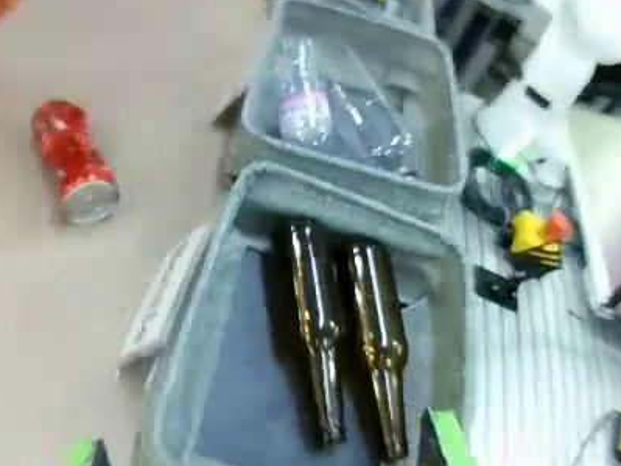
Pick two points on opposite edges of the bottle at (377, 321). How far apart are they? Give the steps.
True size ≈ 18.9 cm
Opposite edges: (361, 240), (405, 455)
Apparent size = √((405 − 361)² + (455 − 240)²) = 219 px
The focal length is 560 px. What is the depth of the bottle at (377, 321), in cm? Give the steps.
Depth = focal length × true size ÷ apparent size = 560 × 18.9 ÷ 219 = 48.3 cm
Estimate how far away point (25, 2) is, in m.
0.639
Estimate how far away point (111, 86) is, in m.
0.590
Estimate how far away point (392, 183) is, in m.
0.495
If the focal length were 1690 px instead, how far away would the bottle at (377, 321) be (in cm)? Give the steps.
Depth = focal length × true size ÷ apparent size = 1690 × 18.9 ÷ 219 = 145.8 cm
